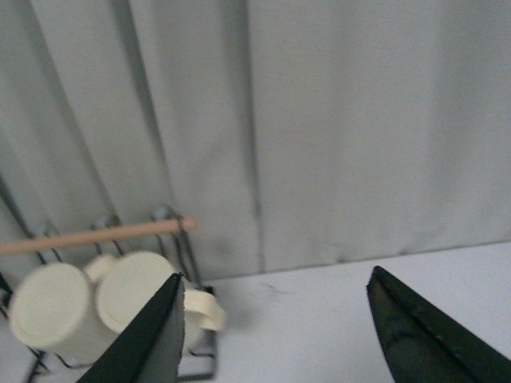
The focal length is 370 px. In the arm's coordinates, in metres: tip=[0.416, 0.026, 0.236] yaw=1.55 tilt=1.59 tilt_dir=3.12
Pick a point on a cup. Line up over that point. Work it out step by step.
Cup: pixel (53, 314)
Going straight down, the gripper lands: below the picture
Offset right in the picture ≈ -0.189 m
Offset up in the picture ≈ 0.148 m
Picture right, in the arm's axes = (cos(yaw), sin(yaw)) = (cos(1.55), sin(1.55)) = (0.021, 1.000)
Picture up, in the arm's axes = (-sin(yaw), cos(yaw)) = (-1.000, 0.021)
Move = offset right * picture right + offset up * picture up = -0.189 * (0.021, 1.000) + 0.148 * (-1.000, 0.021) = (-0.152, -0.186) m
Goal = tip + move = (0.416, 0.026) + (-0.152, -0.186) = (0.264, -0.160) m
Distance to move = sqrt((-0.152)^2 + (-0.186)^2) = 0.240 m
Lined up before the move (within 0.02 m)? 0.240 >= 0.02, so no
